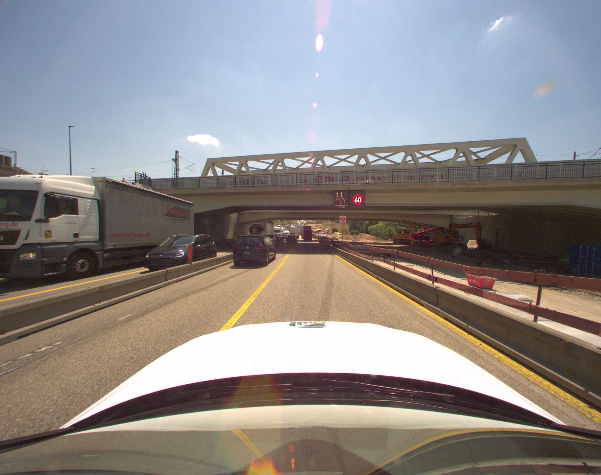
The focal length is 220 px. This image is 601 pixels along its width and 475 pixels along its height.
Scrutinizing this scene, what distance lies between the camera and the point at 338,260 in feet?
46.5

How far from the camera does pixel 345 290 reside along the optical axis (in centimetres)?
643

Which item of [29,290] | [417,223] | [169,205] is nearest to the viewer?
[29,290]

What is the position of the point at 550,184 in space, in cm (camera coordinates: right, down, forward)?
(1947, -404, 1783)

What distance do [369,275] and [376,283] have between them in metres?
1.47

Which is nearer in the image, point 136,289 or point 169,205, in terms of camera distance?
point 136,289

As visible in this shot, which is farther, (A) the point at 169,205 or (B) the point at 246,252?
(A) the point at 169,205

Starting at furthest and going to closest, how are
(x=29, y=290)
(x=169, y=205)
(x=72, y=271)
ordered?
1. (x=169, y=205)
2. (x=72, y=271)
3. (x=29, y=290)

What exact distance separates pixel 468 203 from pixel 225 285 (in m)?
22.5

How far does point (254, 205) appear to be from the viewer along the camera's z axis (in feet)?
84.4

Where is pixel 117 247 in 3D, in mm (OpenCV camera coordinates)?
(-7993, 476, 9591)

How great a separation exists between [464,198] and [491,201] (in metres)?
2.16

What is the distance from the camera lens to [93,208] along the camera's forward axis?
861 cm

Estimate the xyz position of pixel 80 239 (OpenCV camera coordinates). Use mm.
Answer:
(-8095, 113, 8103)

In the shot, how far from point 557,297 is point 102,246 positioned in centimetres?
2128

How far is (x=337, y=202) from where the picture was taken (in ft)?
71.5

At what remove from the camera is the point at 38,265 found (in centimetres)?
724

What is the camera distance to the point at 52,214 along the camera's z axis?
7.50m

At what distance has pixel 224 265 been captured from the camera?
465 inches

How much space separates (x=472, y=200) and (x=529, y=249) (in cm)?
1895

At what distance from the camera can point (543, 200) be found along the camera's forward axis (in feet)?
63.1

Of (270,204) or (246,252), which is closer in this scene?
(246,252)

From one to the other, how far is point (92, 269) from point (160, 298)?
5.43 meters
